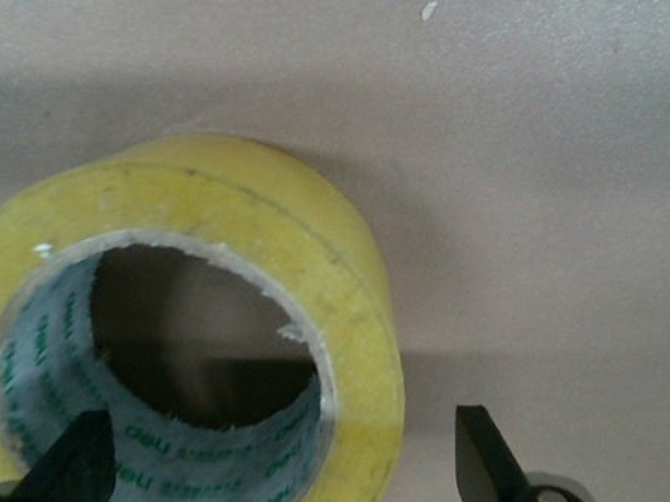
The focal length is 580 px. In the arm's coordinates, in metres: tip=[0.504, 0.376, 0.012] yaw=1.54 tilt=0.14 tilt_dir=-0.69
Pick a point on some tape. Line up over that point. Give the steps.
Tape: pixel (281, 489)
Going straight down, the gripper lands at: (286, 411)
Offset right in the image ~ 0.001 m
Offset up in the image ~ -0.007 m
Image right, in the arm's axes = (cos(yaw), sin(yaw)) = (cos(1.54), sin(1.54)) = (0.031, 1.000)
Image up, in the arm's axes = (-sin(yaw), cos(yaw)) = (-1.000, 0.031)
Move = offset right * image right + offset up * image up = 0.001 * (0.031, 1.000) + (-0.007) * (-1.000, 0.031) = (0.007, 0.001) m
New position = tip + move = (0.504, 0.376) + (0.007, 0.001) = (0.511, 0.377) m
Length of the move = sqrt(0.007**2 + 0.001**2) = 0.007 m
Lined up before moving (within 0.02 m)? 0.007 < 0.02, so yes
